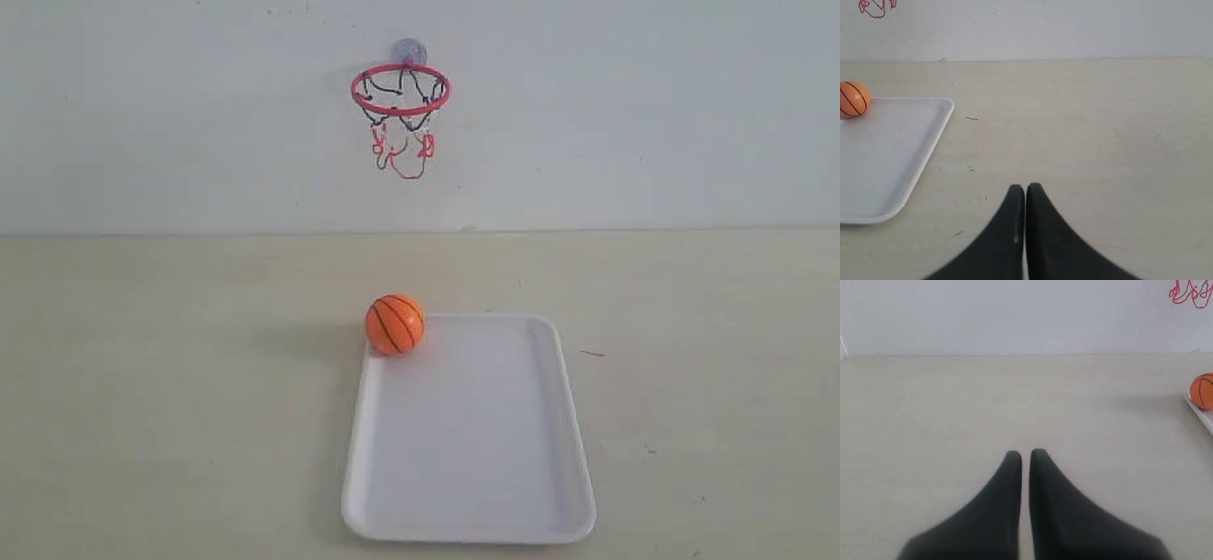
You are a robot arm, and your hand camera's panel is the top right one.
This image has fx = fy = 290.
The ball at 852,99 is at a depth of 41.7 cm.
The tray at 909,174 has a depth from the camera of 33.8 cm.
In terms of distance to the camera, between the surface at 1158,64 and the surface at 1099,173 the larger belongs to the surface at 1158,64.
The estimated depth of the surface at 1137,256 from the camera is 25.0 cm.
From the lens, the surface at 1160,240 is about 26.1 cm away.
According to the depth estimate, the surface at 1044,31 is 55.2 cm from the camera.
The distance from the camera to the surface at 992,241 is 7.5 cm.
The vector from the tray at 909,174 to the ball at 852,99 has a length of 16.8 cm.
